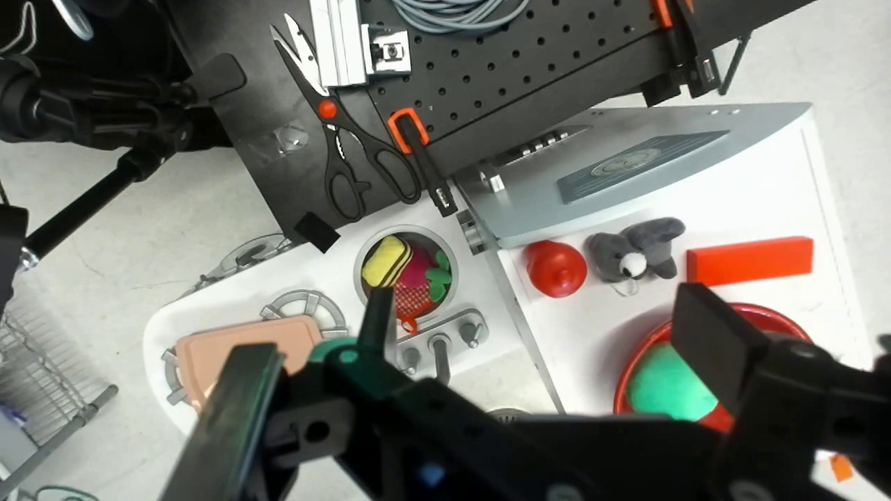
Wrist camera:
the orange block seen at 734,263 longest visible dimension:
9.6 centimetres
